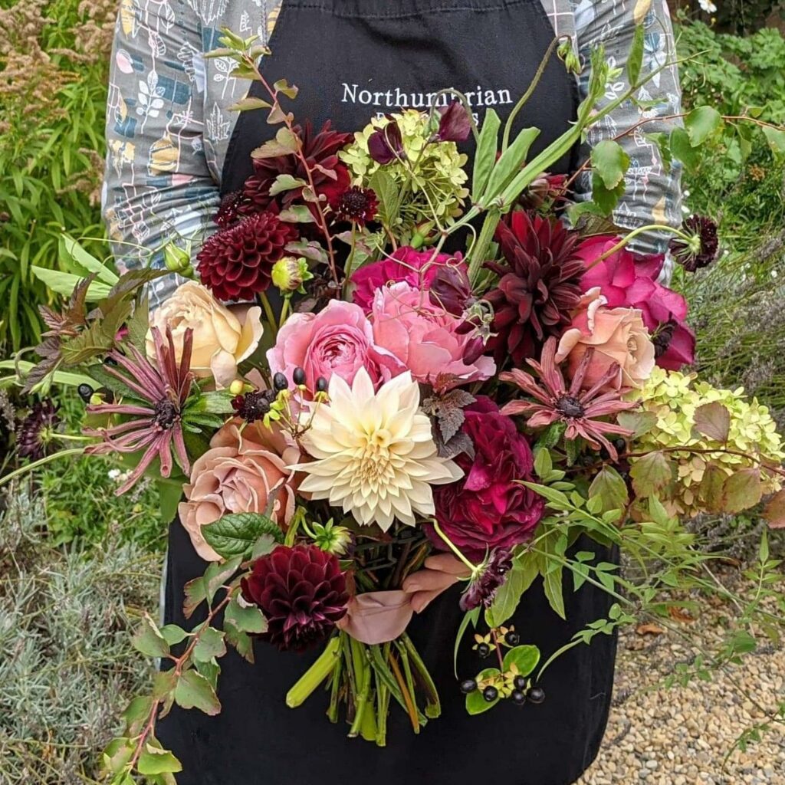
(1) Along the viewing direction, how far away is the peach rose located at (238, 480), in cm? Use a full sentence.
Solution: The distance from the camera to the peach rose located at (238, 480) is 90.7 centimeters.
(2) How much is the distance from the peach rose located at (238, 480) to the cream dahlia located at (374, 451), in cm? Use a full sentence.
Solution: The actual distance between the peach rose located at (238, 480) and the cream dahlia located at (374, 451) is close to 10.0 centimeters.
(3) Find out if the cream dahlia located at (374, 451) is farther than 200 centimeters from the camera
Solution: no
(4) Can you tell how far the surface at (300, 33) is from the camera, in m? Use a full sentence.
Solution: The estimated depth of the surface at (300, 33) from the camera is 1.340 meters.
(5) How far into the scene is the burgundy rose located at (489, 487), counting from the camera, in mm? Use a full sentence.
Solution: The burgundy rose located at (489, 487) is at a depth of 909 millimeters.
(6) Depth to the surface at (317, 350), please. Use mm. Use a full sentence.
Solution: The surface at (317, 350) appears at a camera distance of 896 millimeters.
